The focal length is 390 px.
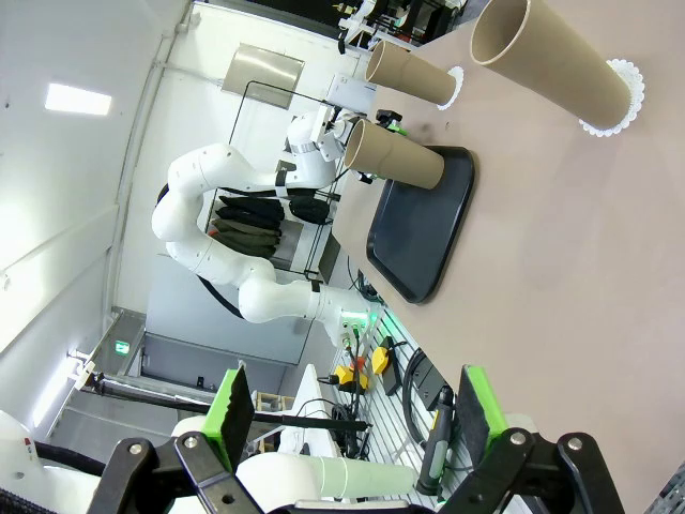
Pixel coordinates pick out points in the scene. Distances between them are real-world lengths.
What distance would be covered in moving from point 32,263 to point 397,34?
10.792 ft

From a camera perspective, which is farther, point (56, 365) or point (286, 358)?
point (286, 358)

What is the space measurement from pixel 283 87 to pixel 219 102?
0.711m

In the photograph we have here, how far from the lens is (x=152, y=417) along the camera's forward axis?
3.033 m

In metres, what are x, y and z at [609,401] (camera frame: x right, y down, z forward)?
(0.227, 0.113, 0.263)

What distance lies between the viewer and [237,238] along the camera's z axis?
3934mm

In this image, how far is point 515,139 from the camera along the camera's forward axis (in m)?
0.467

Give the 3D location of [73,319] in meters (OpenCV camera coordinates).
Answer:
(-2.588, 0.492, 3.073)

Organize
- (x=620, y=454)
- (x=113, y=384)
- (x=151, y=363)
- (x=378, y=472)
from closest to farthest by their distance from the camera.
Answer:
(x=620, y=454)
(x=113, y=384)
(x=378, y=472)
(x=151, y=363)

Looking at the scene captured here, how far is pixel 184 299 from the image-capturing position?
421.6 centimetres

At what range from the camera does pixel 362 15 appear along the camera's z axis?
8.695 feet

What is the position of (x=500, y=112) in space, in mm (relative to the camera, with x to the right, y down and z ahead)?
(230, -228, 507)

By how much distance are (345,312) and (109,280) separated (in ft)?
12.447

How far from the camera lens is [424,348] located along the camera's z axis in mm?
572

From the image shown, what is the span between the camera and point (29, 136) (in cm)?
171.8

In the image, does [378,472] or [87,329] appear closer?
[378,472]

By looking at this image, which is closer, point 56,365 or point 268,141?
point 56,365

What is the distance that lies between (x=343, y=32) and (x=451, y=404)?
3598 mm

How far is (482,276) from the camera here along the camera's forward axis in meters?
0.483

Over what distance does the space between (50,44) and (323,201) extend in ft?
9.919

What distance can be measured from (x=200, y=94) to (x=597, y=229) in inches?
169.11

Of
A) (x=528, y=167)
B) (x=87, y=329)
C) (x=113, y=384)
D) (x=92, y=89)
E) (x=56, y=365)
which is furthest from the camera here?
(x=87, y=329)

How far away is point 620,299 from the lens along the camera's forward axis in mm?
279
